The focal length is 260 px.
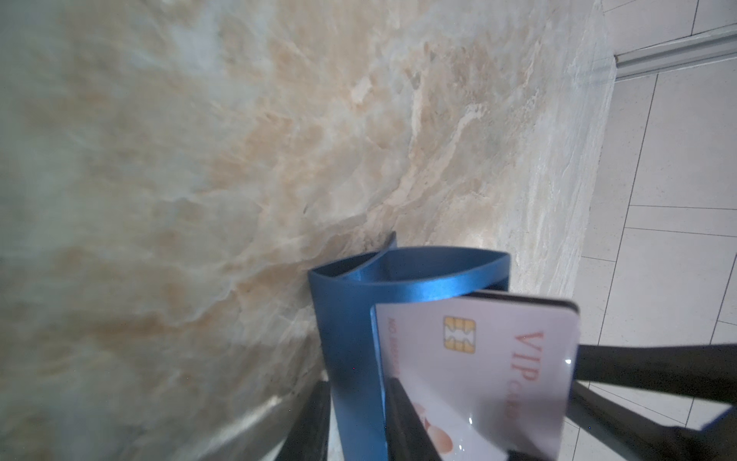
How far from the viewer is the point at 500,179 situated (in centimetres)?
17.5

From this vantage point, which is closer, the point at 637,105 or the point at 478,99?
the point at 478,99

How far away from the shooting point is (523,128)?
0.189m

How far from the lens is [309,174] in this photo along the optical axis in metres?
0.078

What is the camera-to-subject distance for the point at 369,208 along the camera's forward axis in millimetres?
97

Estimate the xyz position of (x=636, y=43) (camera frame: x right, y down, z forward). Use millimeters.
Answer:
(429, -287, 395)

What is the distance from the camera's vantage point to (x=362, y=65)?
85 mm

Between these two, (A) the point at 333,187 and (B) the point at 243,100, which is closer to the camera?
(B) the point at 243,100

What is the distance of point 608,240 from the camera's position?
50.8cm

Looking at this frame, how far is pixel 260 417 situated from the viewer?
0.259 ft

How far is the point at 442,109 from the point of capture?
119mm

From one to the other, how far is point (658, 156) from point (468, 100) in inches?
23.32

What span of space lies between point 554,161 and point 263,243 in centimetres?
30.3

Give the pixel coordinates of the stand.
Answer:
(346,319)

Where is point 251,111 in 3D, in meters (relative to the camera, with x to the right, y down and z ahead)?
(-0.026, -0.031, 0.065)

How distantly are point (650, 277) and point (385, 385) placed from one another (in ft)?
2.129

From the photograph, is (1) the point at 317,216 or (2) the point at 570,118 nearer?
(1) the point at 317,216

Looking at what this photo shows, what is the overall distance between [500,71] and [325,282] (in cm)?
16.1
